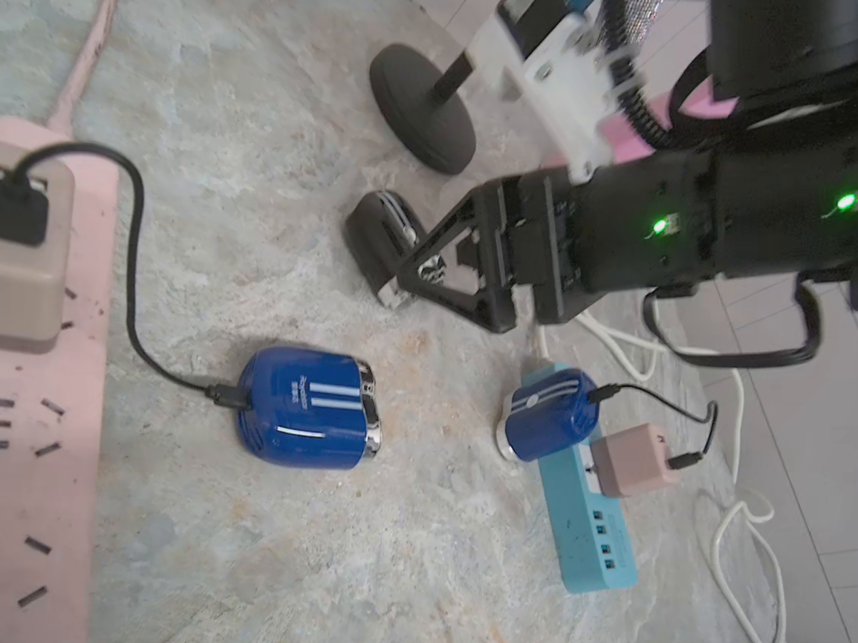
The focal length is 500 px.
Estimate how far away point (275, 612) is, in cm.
21.9
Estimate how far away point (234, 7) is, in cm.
34.0
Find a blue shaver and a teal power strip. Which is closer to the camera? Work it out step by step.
Blue shaver: at (310, 422), depth ≈ 22.9 cm
Teal power strip: at (587, 518), depth ≈ 35.5 cm
Comparison: 22.9 < 35.5
Answer: blue shaver
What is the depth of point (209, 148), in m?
0.28
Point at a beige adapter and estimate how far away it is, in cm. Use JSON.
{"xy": [8, 277], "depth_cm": 13.2}
